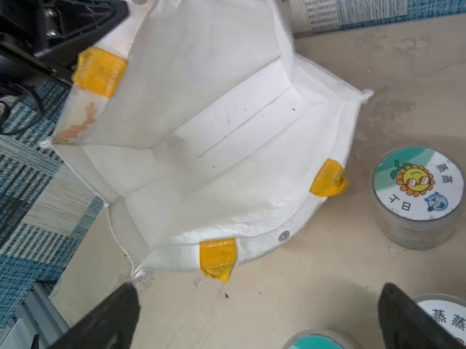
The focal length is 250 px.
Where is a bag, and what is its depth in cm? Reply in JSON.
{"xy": [215, 114], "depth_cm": 37.7}
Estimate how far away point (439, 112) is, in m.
0.35
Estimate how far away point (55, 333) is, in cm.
48.7
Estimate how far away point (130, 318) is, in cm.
9.1
